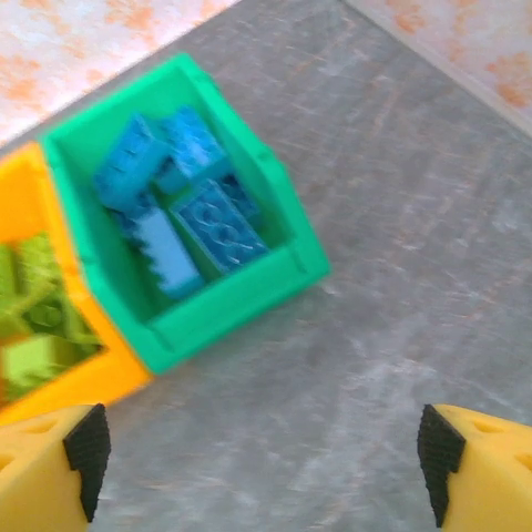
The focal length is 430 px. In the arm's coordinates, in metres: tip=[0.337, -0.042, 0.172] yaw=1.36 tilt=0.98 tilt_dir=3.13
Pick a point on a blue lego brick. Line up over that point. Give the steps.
Blue lego brick: pixel (208, 215)
Spot straight below the gripper: (348, 468)
Offset right in the image ≈ -0.072 m
Offset up in the image ≈ 0.148 m
Image right, in the arm's axes = (cos(yaw), sin(yaw)) = (cos(1.36), sin(1.36)) = (0.209, 0.978)
Image up, in the arm's axes = (-sin(yaw), cos(yaw)) = (-0.978, 0.209)
Move = offset right × image right + offset up × image up = -0.072 × (0.209, 0.978) + 0.148 × (-0.978, 0.209) = (-0.160, -0.039) m
Target = tip + move = (0.337, -0.042) + (-0.160, -0.039) = (0.177, -0.081) m
Length of the move = √((-0.160)² + (-0.039)²) = 0.165 m
Lined up before moving (within 0.02 m)? 0.165 ≥ 0.02, so no
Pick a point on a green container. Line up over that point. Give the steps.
Green container: pixel (164, 329)
Spot straight below the gripper: (348, 468)
Offset right in the image ≈ -0.091 m
Offset up in the image ≈ 0.070 m
Image right, in the arm's axes = (cos(yaw), sin(yaw)) = (cos(1.36), sin(1.36)) = (0.209, 0.978)
Image up, in the arm's axes = (-sin(yaw), cos(yaw)) = (-0.978, 0.209)
Move = offset right × image right + offset up × image up = -0.091 × (0.209, 0.978) + 0.070 × (-0.978, 0.209) = (-0.087, -0.074) m
Target = tip + move = (0.337, -0.042) + (-0.087, -0.074) = (0.250, -0.116) m
Length of the move = √((-0.087)² + (-0.074)²) = 0.114 m
Lined up before moving (within 0.02 m)? 0.114 ≥ 0.02, so no
